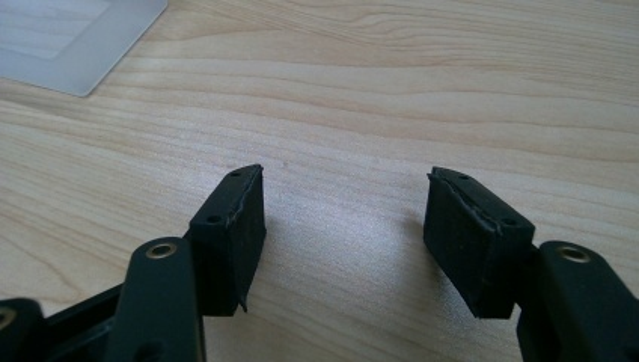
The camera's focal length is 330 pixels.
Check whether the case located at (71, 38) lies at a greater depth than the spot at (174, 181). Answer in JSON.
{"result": true}

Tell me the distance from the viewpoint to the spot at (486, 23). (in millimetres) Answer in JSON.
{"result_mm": 162}

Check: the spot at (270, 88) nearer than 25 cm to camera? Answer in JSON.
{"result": true}

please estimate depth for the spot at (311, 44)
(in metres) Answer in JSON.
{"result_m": 0.153}

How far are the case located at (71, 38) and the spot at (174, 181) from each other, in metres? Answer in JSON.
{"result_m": 0.100}

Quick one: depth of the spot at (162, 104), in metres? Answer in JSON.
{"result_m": 0.135}

